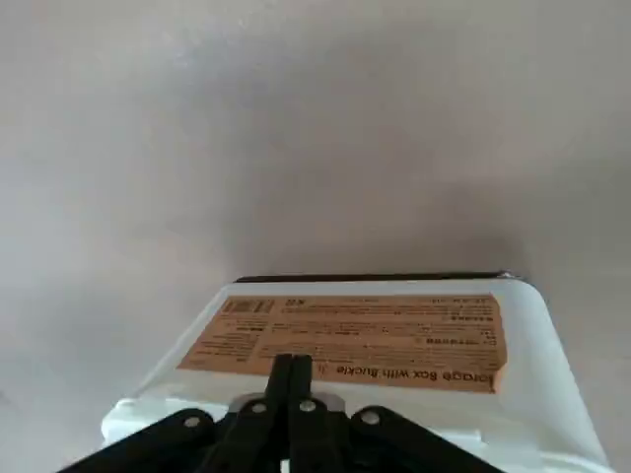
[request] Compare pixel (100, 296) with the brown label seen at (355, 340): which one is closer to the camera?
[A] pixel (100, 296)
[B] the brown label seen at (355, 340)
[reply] B
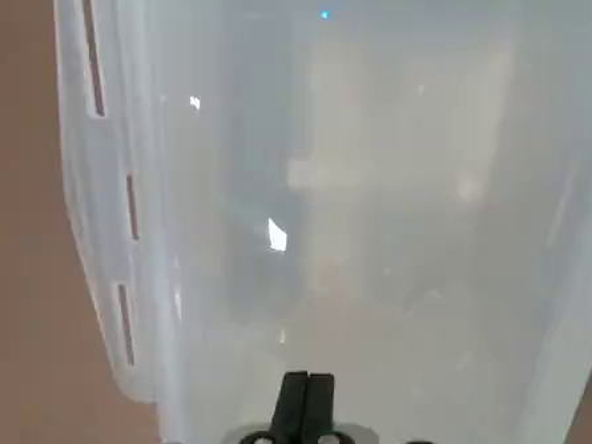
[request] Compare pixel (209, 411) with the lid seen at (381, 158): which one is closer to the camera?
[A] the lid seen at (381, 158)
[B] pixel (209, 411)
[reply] A
